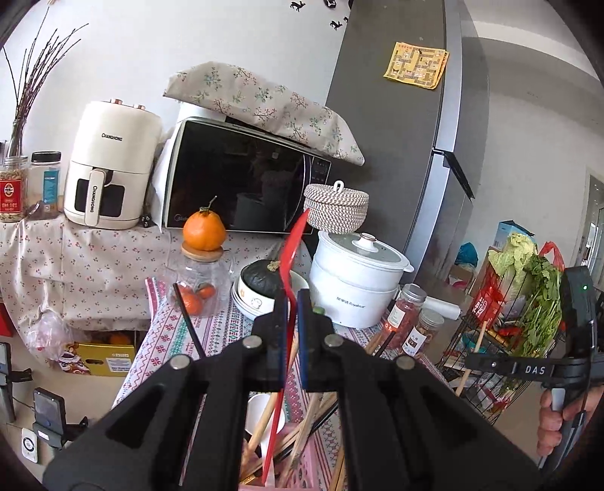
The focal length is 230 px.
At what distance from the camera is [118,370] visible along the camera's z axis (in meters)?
0.41

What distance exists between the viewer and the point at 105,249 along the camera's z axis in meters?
0.40

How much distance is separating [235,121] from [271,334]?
19.44 inches

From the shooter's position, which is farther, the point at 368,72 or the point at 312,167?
the point at 368,72

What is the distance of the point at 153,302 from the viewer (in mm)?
470

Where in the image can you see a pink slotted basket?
(298, 472)

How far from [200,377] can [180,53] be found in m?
0.88

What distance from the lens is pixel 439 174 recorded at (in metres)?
0.57

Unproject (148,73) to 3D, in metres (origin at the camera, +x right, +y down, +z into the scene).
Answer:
(-0.456, -0.524, 0.494)

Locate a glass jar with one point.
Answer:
(200, 283)

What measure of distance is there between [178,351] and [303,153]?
1.792ft

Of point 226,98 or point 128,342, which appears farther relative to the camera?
point 128,342

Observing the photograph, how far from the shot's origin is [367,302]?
0.46 metres

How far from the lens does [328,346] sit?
76 mm

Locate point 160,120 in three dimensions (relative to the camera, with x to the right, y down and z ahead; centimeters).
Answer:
(-32.1, -28.7, 44.9)

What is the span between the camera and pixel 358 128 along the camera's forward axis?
793mm

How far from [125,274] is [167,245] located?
12.9cm

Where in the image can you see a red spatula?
[293,249]

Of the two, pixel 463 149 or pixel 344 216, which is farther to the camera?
pixel 463 149

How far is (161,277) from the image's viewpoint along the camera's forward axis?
502 millimetres
